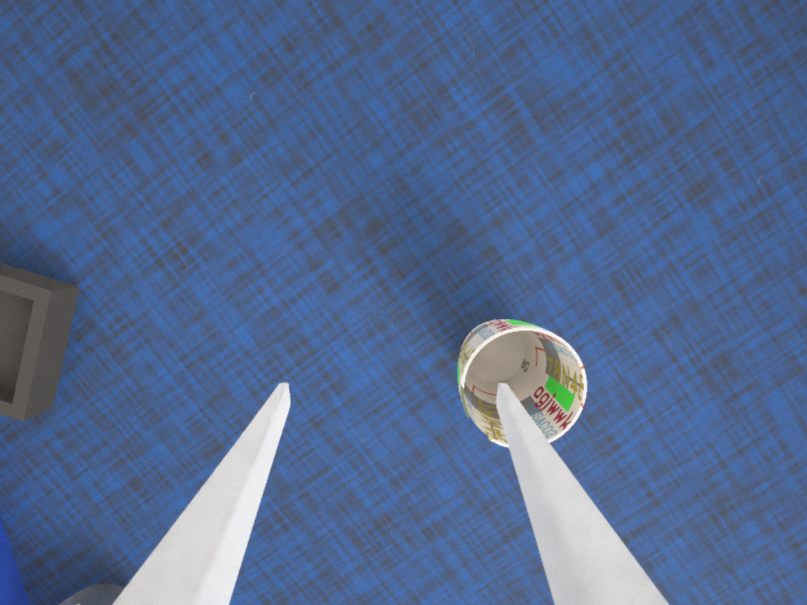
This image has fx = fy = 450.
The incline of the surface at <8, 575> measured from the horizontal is 90 deg.
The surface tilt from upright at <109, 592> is 16 deg.
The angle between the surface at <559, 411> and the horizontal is 87 deg.
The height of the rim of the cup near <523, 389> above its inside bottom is 5.8 cm.
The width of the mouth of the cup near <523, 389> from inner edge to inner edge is 4.6 cm.
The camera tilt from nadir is 7 deg.
